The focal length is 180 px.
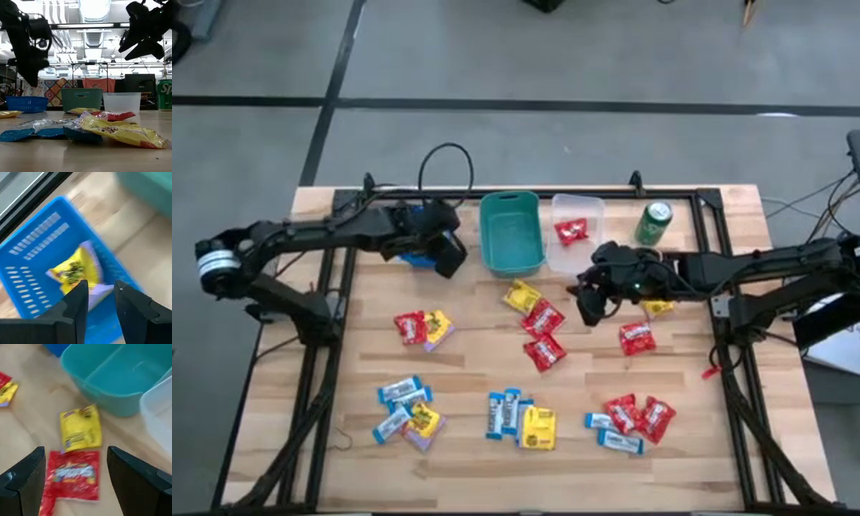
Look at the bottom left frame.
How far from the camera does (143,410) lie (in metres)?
0.22

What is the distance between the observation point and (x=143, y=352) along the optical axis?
342 mm

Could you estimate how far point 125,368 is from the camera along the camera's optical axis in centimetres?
33.6

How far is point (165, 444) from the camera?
10.16 inches

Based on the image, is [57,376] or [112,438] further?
[57,376]

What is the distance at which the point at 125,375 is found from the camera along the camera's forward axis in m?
0.33

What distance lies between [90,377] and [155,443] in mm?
164

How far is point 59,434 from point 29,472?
0.24 m

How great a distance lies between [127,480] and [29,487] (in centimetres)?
4.4

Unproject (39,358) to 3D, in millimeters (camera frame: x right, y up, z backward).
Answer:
(-111, 170, -414)

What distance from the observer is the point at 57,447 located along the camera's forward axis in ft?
0.98

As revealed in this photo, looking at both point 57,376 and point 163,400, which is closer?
point 163,400

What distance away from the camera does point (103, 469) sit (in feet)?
0.88

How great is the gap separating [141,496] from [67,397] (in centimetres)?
28.7

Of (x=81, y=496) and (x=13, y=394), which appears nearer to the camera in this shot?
(x=81, y=496)

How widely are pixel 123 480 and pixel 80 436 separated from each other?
191 mm

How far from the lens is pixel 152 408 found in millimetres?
264

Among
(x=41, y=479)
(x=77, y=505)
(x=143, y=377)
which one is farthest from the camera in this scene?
(x=143, y=377)

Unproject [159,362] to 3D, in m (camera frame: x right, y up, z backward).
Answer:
(0.126, 0.117, -0.325)

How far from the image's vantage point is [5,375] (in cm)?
41.1

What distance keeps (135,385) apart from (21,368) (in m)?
0.27

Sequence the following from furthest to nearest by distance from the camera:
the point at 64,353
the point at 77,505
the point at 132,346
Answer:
the point at 132,346 > the point at 64,353 > the point at 77,505

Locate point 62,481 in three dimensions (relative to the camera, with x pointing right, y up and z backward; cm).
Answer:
(-3.5, -7.6, -26.6)
